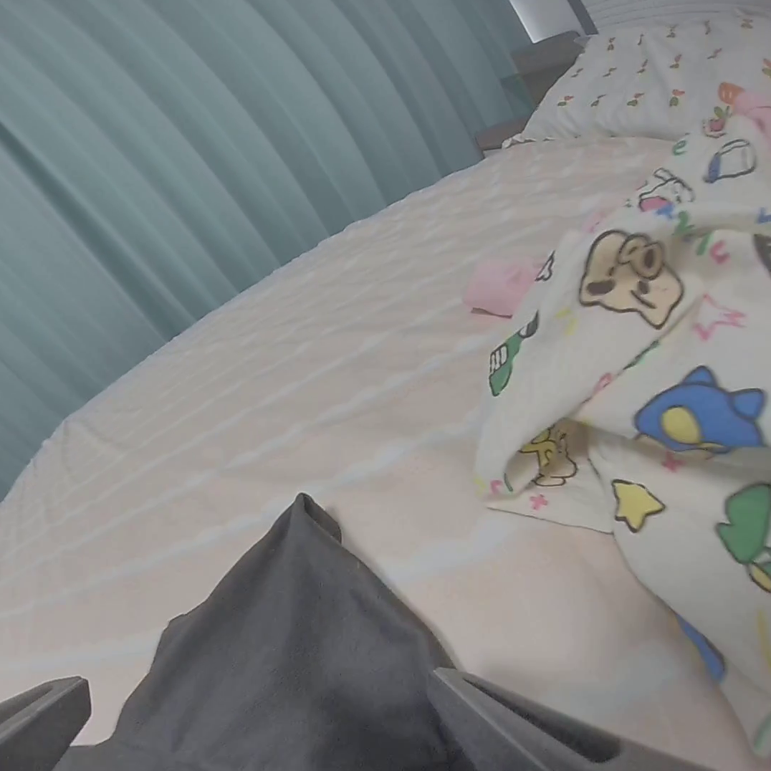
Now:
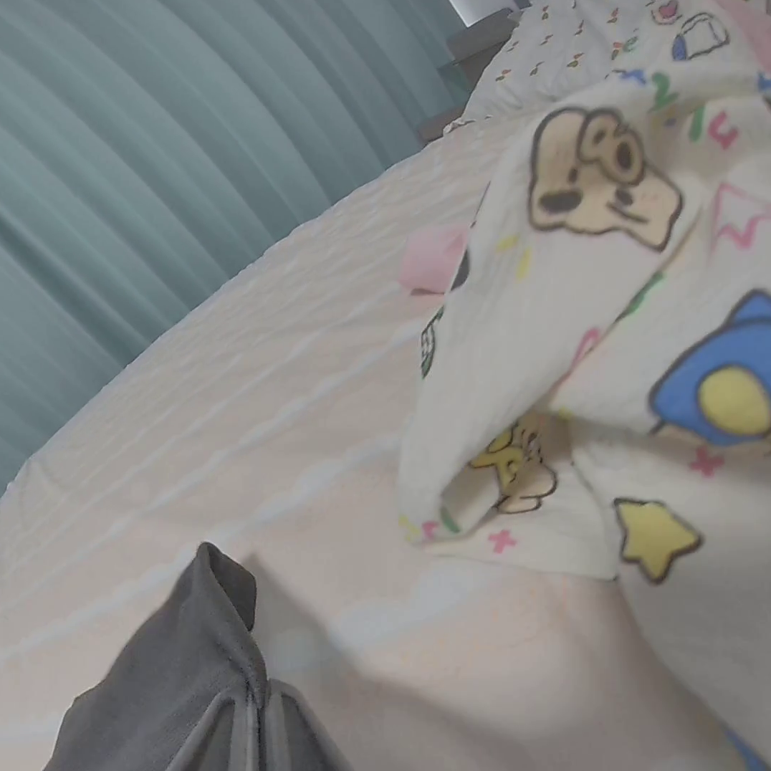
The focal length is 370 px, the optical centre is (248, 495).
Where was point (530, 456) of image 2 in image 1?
[560, 449]
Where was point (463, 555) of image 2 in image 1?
[510, 510]
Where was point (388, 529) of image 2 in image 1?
[454, 492]
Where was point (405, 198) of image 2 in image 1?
[466, 213]
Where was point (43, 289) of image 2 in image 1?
[93, 255]
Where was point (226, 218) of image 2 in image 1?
[281, 204]
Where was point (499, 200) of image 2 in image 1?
[564, 281]
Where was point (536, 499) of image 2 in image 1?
[561, 478]
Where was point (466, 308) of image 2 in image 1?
[532, 350]
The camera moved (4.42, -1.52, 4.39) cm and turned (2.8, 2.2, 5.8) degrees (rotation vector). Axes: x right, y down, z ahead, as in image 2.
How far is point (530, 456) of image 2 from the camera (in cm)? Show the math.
Match in image 1: (560, 449)
Lens distortion: too large to triangulate
Depth ~ 9.1 cm
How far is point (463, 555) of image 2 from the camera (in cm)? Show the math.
Match in image 1: (510, 510)
Lens distortion: too large to triangulate
Depth ~ 10.0 cm
